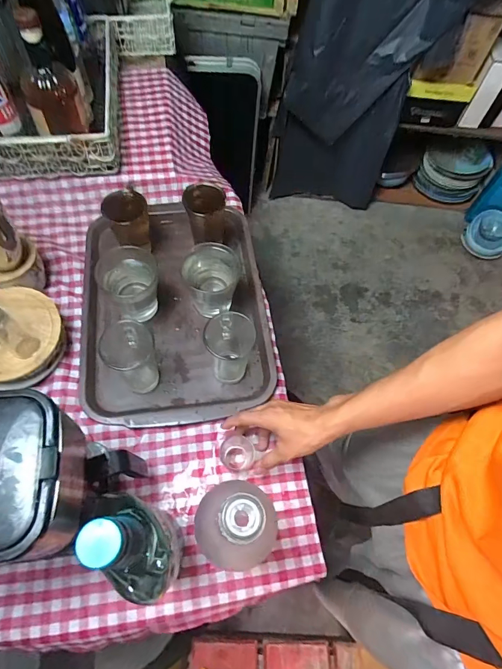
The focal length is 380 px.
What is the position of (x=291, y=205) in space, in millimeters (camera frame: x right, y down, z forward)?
(173, -565, 1696)

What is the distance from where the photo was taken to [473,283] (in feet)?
5.068

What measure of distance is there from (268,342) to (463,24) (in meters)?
1.176

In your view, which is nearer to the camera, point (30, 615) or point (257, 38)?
point (30, 615)

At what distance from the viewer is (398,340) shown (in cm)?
142.9

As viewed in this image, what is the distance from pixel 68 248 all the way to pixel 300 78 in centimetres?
107.9

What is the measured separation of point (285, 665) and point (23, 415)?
0.647 m

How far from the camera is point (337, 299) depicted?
147.6 centimetres

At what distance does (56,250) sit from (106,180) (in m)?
0.170

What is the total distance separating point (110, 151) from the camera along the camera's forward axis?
684 mm

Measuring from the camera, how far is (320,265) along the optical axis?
62.03 inches

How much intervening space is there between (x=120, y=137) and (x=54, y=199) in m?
0.190

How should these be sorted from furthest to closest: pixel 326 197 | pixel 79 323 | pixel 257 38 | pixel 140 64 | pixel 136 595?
pixel 326 197
pixel 257 38
pixel 140 64
pixel 79 323
pixel 136 595

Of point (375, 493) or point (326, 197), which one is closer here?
point (375, 493)

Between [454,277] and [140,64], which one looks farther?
[454,277]

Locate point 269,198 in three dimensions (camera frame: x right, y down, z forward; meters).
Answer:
(0.077, -0.585, 1.668)

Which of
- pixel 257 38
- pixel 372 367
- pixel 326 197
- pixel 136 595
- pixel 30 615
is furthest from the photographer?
pixel 326 197

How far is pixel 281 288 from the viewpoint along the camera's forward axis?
4.947ft

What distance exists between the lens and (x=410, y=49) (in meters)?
1.191

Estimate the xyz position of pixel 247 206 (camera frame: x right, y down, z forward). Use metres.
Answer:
(-0.016, -0.542, 1.642)

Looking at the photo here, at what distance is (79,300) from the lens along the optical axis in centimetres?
64.6

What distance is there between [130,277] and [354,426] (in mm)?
406

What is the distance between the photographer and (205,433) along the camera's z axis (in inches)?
21.75
